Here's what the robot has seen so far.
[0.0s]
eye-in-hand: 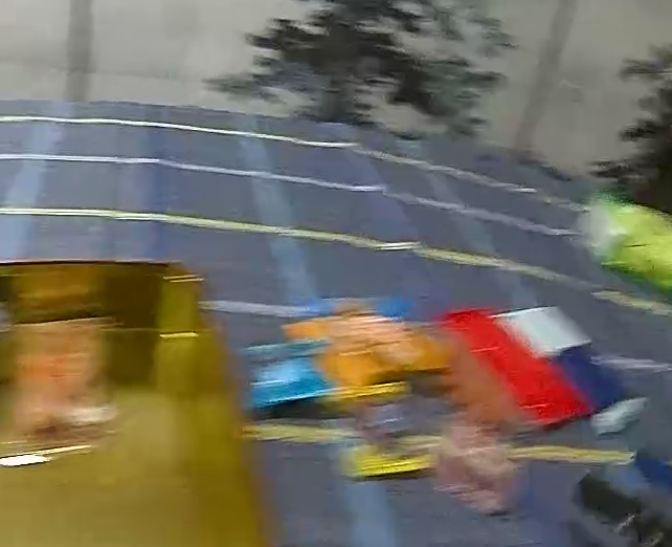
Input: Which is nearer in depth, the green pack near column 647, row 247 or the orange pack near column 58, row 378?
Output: the orange pack
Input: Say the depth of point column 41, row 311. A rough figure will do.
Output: 33 cm
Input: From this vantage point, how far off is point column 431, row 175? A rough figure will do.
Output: 74 cm
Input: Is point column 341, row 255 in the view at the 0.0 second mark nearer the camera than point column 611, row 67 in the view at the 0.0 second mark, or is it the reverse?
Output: point column 341, row 255 in the view at the 0.0 second mark
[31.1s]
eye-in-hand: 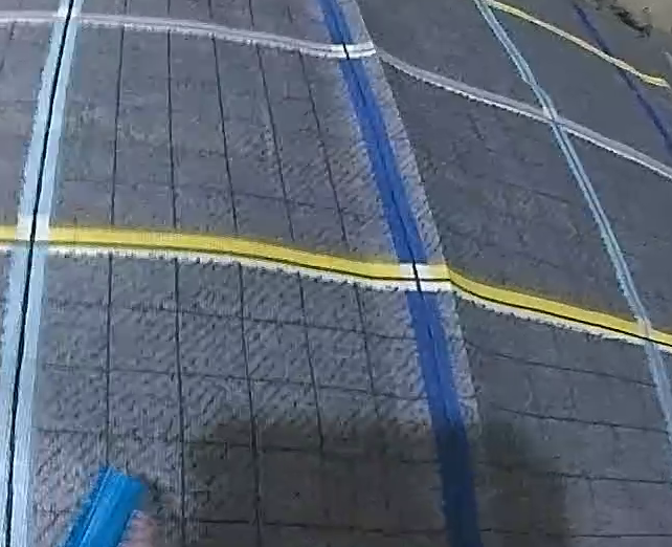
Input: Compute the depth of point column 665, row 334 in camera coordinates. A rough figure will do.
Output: 23 cm
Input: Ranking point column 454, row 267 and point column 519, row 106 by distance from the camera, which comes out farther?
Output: point column 519, row 106
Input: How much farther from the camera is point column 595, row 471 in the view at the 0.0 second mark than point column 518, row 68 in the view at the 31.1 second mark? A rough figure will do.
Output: 9 cm
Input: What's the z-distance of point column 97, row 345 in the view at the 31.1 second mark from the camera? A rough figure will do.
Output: 14 cm
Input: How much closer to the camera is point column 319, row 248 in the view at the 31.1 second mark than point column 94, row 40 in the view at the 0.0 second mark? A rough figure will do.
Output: 94 cm
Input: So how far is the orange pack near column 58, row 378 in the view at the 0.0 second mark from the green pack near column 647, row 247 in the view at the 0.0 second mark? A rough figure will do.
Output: 62 cm
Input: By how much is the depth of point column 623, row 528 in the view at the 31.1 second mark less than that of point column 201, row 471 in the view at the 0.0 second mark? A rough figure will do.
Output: 13 cm
